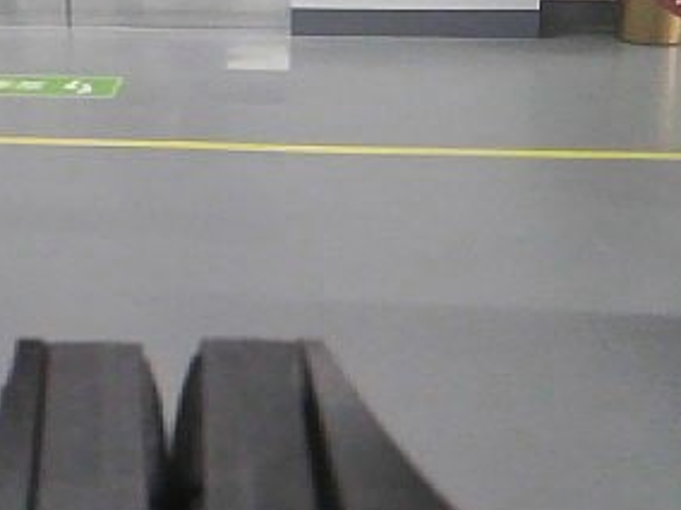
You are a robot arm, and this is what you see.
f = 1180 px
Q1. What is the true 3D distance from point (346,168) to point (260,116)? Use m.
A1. 0.54

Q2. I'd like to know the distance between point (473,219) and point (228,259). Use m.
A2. 0.61

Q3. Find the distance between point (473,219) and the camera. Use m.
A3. 2.82

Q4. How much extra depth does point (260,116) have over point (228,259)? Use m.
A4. 1.00

